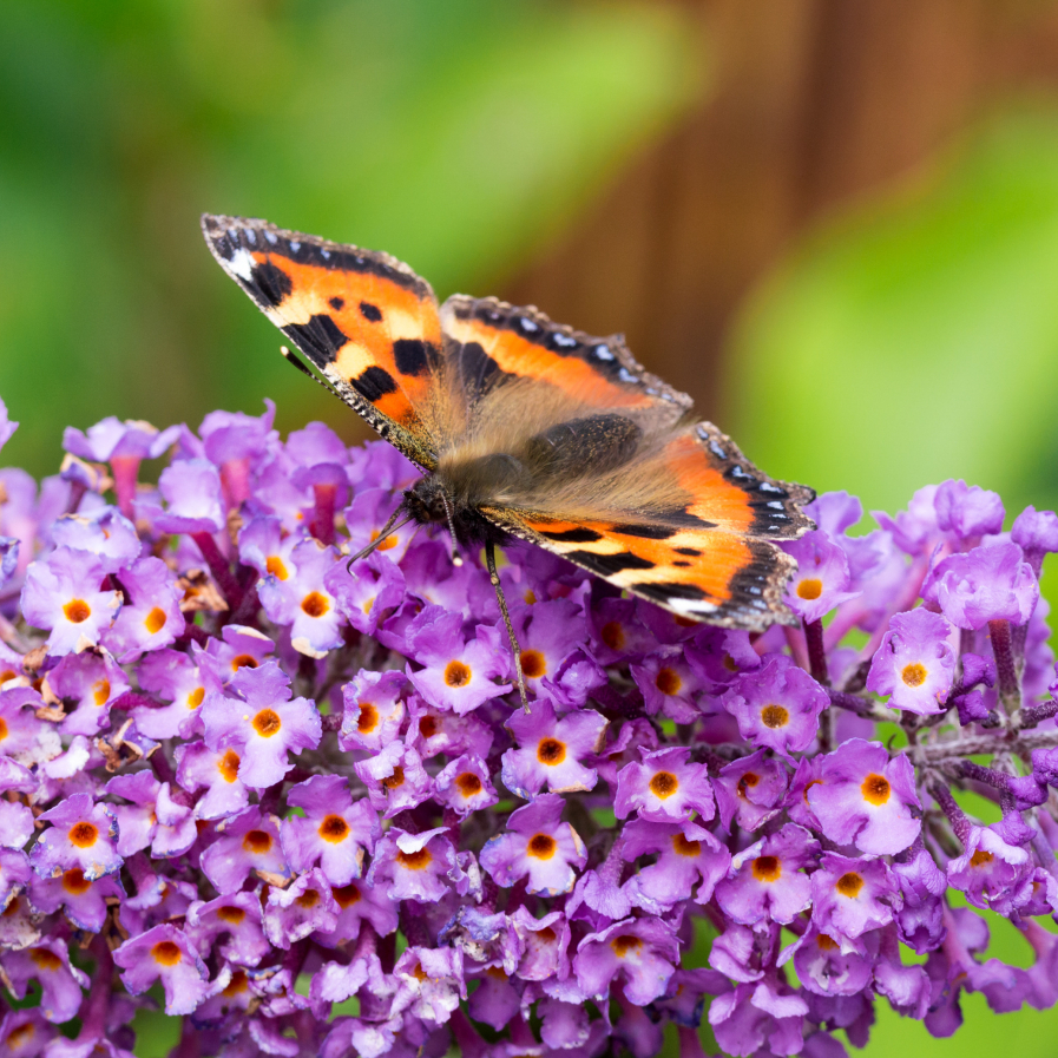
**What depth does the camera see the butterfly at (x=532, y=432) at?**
17.3cm

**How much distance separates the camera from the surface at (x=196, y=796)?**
14.9cm

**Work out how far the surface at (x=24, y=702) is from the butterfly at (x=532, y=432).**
4.5cm

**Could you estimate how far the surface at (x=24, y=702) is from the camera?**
14.9cm

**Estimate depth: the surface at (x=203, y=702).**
14.9cm

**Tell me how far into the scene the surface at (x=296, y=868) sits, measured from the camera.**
14.7cm

